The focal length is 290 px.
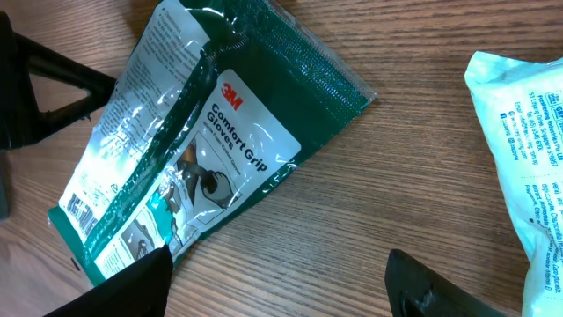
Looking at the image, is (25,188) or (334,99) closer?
(334,99)

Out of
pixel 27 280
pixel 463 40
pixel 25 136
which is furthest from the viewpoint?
pixel 27 280

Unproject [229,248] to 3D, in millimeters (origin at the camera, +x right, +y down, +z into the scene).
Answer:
(-35, 64, 201)

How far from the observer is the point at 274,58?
0.148m

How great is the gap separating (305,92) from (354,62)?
2.8 cm

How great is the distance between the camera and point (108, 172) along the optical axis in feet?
0.752

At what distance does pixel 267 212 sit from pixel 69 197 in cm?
21.5

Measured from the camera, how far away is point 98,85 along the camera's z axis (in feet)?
0.672

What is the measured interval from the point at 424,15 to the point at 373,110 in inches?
1.77

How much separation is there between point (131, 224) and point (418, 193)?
21.0cm

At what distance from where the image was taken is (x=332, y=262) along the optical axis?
164 millimetres

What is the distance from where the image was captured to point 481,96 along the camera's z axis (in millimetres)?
101

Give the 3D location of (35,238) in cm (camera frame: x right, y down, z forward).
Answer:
(-31.2, 10.3, 36.2)

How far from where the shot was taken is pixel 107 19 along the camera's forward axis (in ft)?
0.718

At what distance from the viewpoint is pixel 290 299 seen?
184mm

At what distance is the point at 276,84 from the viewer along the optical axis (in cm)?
14.9

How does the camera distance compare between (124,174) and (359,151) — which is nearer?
(359,151)

